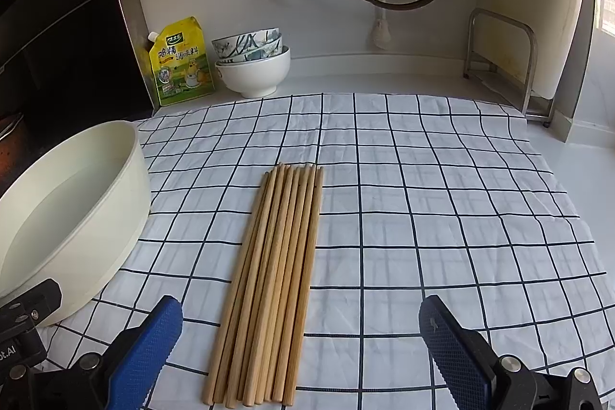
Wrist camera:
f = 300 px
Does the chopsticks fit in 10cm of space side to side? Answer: Yes
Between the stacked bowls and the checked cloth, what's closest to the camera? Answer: The checked cloth
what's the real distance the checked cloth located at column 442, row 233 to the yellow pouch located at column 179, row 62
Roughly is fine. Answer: 56cm
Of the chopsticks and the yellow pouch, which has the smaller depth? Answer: The chopsticks
